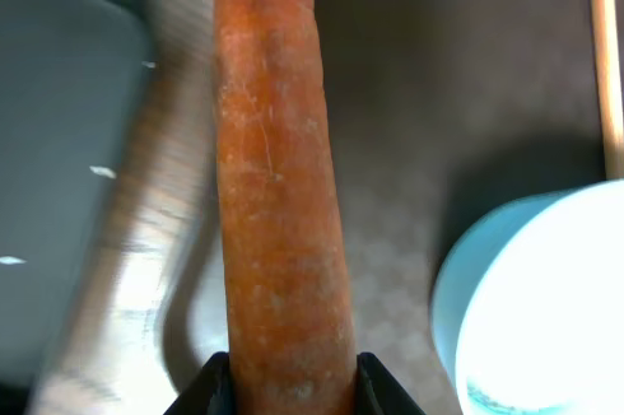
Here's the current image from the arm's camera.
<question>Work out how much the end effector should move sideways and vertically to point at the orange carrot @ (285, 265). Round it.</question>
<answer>Slide 0 cm to the right and 3 cm up.</answer>
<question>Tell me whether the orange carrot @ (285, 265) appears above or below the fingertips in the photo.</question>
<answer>In the photo, the orange carrot @ (285, 265) is above the fingertips.</answer>
